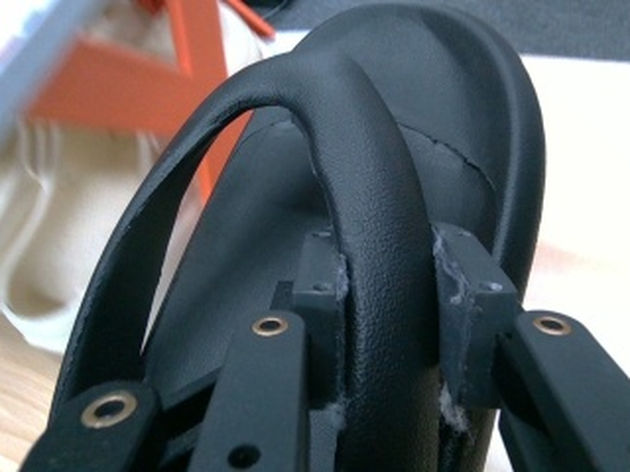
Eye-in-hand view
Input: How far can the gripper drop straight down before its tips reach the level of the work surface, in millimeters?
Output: The tips are 129 mm up.
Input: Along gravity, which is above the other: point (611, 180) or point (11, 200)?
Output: Point (11, 200) is higher.
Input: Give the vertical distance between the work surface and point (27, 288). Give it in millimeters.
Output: It's 56 mm up.
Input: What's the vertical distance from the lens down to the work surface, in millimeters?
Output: It's 231 mm up.
